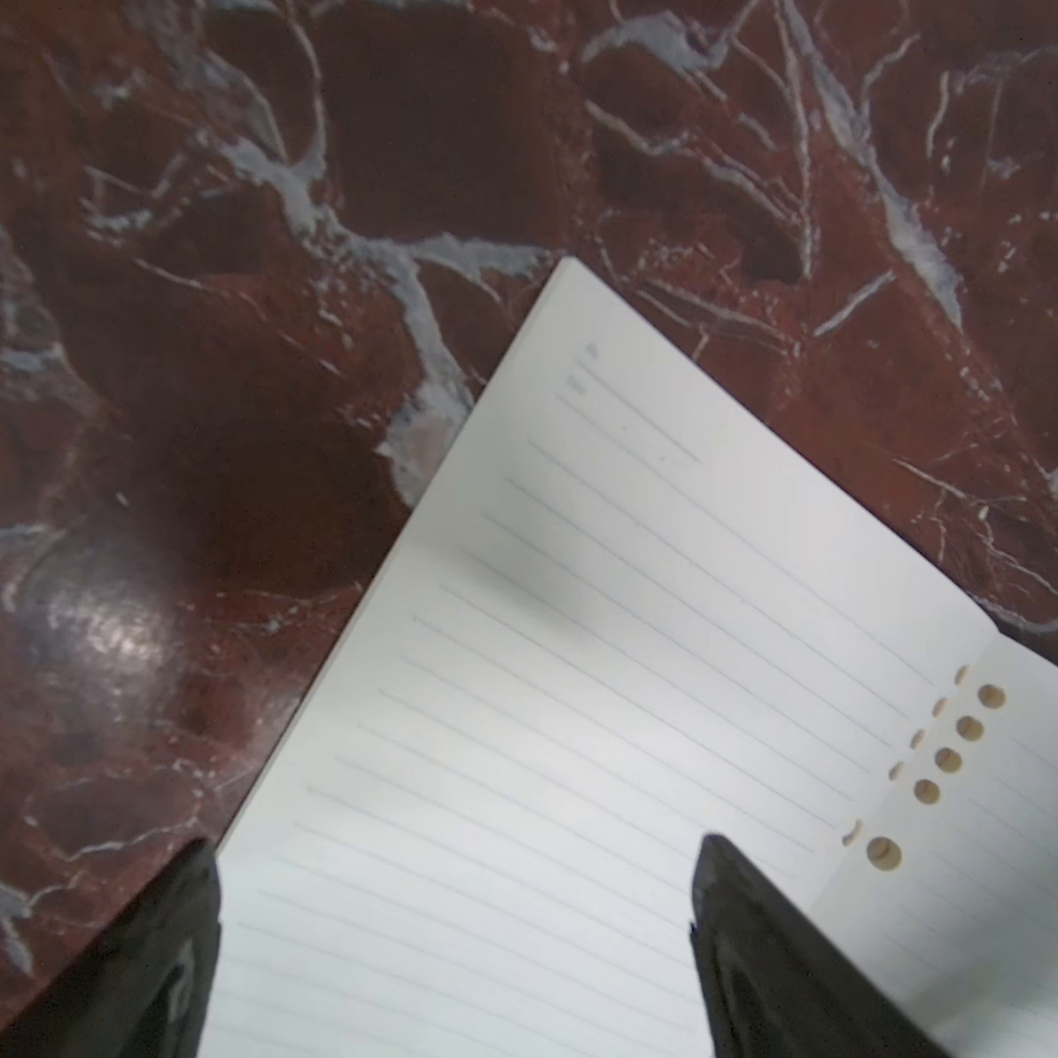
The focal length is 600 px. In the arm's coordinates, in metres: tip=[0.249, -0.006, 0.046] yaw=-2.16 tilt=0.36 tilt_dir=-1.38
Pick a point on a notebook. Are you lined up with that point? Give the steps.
Notebook: pixel (648, 649)
Where the gripper would land: (414, 745)
Error right in the image ≈ 0.053 m
Error up in the image ≈ 0.015 m
Image right, in the arm's axes = (cos(yaw), sin(yaw)) = (cos(-2.16), sin(-2.16)) = (-0.556, -0.831)
Image up, in the arm's axes = (-sin(yaw), cos(yaw)) = (0.831, -0.556)
Move = error right × image right + error up × image up = 0.053 × (-0.556, -0.831) + 0.015 × (0.831, -0.556) = (-0.017, -0.052) m
Goal = tip + move = (0.249, -0.006) + (-0.017, -0.052) = (0.232, -0.058) m
Distance to move = √((-0.017)² + (-0.052)²) = 0.055 m
Lined up (within 0.02 m)? 0.055 ≥ 0.02, so no
